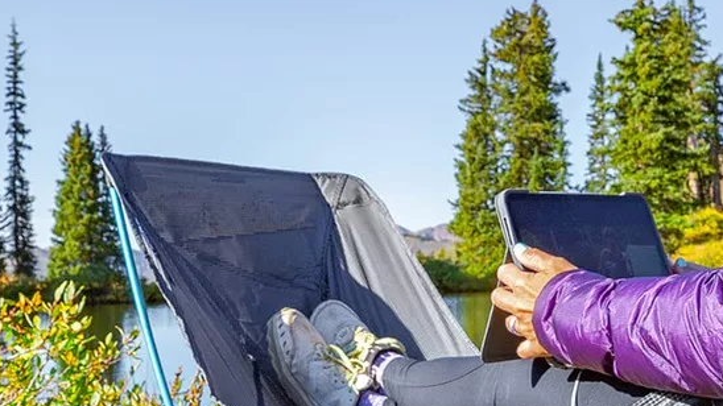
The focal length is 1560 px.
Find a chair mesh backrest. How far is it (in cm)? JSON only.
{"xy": [273, 266], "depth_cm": 197.0}
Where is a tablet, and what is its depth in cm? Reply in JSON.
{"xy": [577, 241], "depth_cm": 147.5}
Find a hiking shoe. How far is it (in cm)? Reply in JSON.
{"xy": [310, 373], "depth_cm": 173.0}
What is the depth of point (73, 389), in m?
2.35
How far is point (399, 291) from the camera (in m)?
2.02
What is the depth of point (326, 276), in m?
2.03
